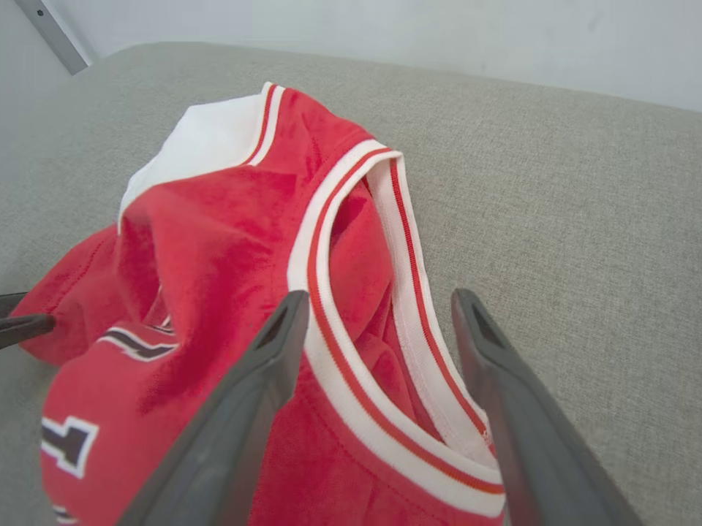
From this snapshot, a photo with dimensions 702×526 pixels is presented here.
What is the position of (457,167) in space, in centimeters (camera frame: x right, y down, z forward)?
(7.0, -6.3, 23.2)

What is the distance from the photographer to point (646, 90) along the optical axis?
1.230 feet

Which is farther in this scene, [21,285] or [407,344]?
[21,285]

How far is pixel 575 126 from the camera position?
0.25 meters

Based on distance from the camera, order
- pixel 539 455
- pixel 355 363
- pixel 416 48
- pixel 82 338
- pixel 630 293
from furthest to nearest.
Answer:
pixel 416 48 > pixel 82 338 > pixel 630 293 > pixel 355 363 > pixel 539 455

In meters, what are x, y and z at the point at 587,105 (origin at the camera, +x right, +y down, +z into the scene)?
(0.192, -0.129, 0.270)

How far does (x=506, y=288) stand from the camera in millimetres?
175

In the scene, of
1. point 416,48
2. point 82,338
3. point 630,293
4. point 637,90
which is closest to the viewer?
point 630,293

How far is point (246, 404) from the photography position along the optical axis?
7.3 centimetres

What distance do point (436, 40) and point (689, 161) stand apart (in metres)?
0.36

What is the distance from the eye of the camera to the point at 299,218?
0.15 meters

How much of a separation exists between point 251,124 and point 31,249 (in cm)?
19.4

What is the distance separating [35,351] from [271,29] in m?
0.57

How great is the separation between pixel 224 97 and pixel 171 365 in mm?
292

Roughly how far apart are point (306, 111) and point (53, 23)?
0.98 meters

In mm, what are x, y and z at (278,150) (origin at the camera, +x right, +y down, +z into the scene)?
(-36, -57, 186)

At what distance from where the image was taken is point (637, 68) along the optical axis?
36.4 cm

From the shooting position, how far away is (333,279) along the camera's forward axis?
0.464 ft

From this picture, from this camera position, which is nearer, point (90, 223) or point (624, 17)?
point (90, 223)

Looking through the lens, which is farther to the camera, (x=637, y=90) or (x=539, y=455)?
(x=637, y=90)

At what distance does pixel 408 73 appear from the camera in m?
0.34

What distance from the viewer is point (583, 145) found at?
0.760ft

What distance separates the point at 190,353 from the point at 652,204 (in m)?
0.25
